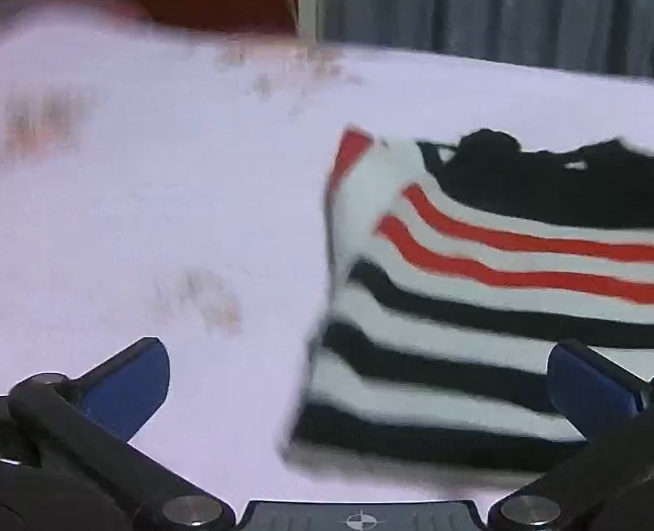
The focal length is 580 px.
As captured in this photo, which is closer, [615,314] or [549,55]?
[615,314]

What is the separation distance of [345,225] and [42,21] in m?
0.557

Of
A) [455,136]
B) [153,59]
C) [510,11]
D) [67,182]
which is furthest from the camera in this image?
[510,11]

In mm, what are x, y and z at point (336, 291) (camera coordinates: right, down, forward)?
(4, 11, 248)

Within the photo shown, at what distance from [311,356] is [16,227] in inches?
7.24

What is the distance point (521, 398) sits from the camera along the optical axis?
195 mm

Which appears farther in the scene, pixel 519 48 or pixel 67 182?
pixel 519 48

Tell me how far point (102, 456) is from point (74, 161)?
317 millimetres

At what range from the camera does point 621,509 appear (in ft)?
0.193

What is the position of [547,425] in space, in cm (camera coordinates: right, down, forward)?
(7.5, 5.7, 18.4)

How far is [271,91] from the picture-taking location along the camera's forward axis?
0.466 m

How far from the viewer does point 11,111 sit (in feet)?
1.356

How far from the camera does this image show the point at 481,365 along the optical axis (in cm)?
21.0

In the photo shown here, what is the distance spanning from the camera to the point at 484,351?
0.711 feet

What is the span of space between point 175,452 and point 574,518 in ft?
0.475

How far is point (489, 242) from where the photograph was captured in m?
0.280

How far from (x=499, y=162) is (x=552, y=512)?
0.322 metres

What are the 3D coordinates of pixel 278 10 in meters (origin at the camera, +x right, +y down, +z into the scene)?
(-0.147, -0.721, 1.525)

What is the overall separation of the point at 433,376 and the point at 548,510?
14.4cm

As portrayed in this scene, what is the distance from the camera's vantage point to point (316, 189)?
0.325 metres

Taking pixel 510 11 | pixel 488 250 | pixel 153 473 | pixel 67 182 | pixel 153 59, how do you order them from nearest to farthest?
1. pixel 153 473
2. pixel 488 250
3. pixel 67 182
4. pixel 153 59
5. pixel 510 11

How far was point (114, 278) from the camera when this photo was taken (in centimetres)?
25.0

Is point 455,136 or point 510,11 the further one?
point 510,11
